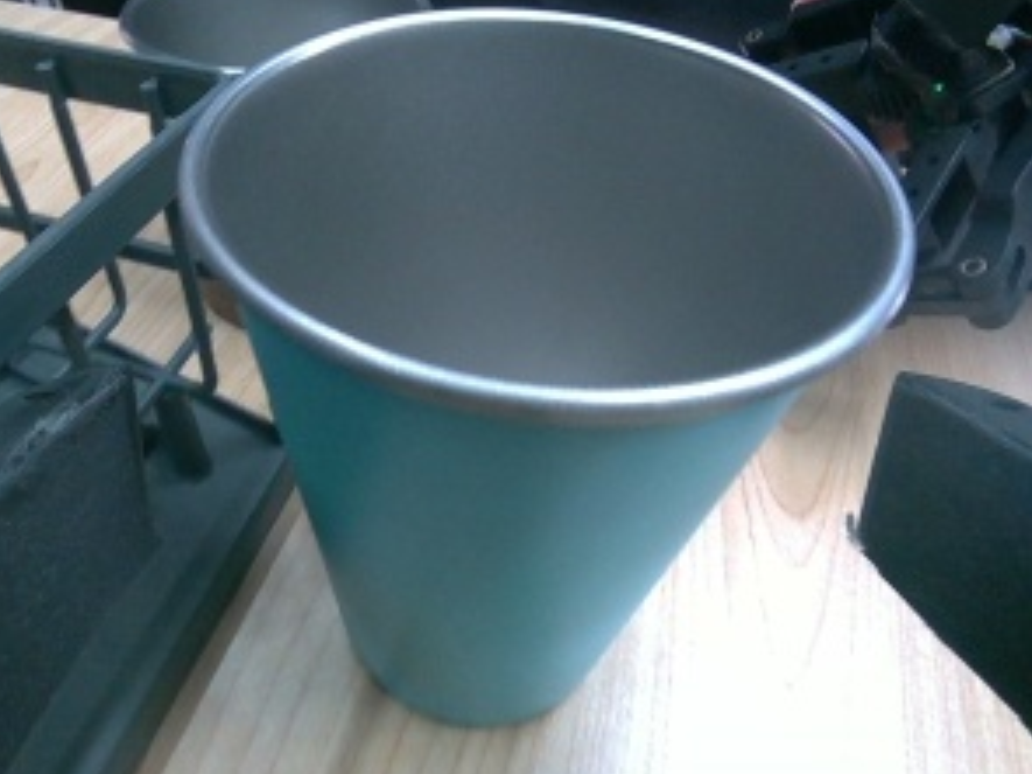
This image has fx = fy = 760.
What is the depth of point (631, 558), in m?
0.095
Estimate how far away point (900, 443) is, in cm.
8.3
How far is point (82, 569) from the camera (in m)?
0.075
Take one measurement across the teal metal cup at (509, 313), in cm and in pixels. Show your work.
True size ≈ 8.0 cm
Edges: (238, 81), (719, 493)
Apparent size = √((719 - 238)² + (493 - 81)²) = 633 px
